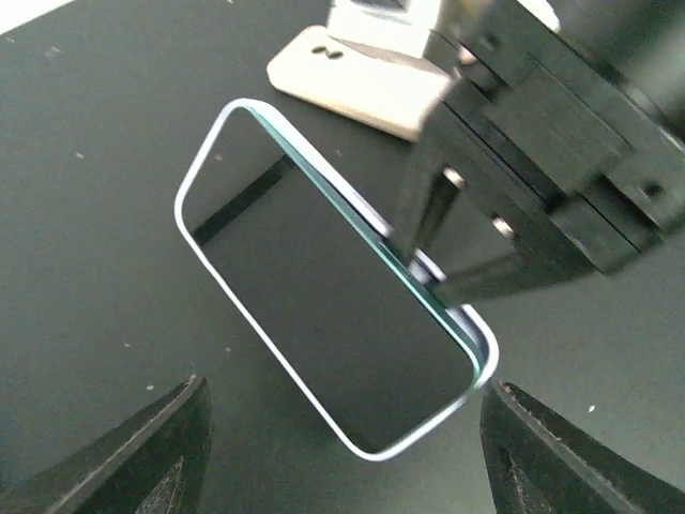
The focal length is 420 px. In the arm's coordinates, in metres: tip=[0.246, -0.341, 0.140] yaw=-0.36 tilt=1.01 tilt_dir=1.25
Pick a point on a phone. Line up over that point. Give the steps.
Phone: pixel (386, 361)
Going straight down, the gripper lands at: (364, 468)
Offset right in the image ≈ 0.014 m
Offset up in the image ≈ 0.053 m
Image right, in the arm's axes = (cos(yaw), sin(yaw)) = (cos(-0.36), sin(-0.36)) = (0.936, -0.352)
Image up, in the arm's axes = (-sin(yaw), cos(yaw)) = (0.352, 0.936)
Move = offset right × image right + offset up × image up = 0.014 × (0.936, -0.352) + 0.053 × (0.352, 0.936) = (0.032, 0.045) m
Target = tip + move = (0.246, -0.341) + (0.032, 0.045) = (0.278, -0.296) m
Length of the move = √(0.032² + 0.045²) = 0.055 m
Lined up before the move (within 0.02 m)? 0.055 ≥ 0.02, so no
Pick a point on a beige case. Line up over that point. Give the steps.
Beige case: pixel (386, 95)
Going straight down, the gripper lands at: (364, 468)
Offset right in the image ≈ 0.023 m
Offset up in the image ≈ 0.263 m
Image right, in the arm's axes = (cos(yaw), sin(yaw)) = (cos(-0.36), sin(-0.36)) = (0.936, -0.352)
Image up, in the arm's axes = (-sin(yaw), cos(yaw)) = (0.352, 0.936)
Move = offset right × image right + offset up × image up = 0.023 × (0.936, -0.352) + 0.263 × (0.352, 0.936) = (0.114, 0.238) m
Target = tip + move = (0.246, -0.341) + (0.114, 0.238) = (0.360, -0.103) m
Length of the move = √(0.114² + 0.238²) = 0.264 m
Lined up before the move (within 0.02 m)? 0.264 ≥ 0.02, so no
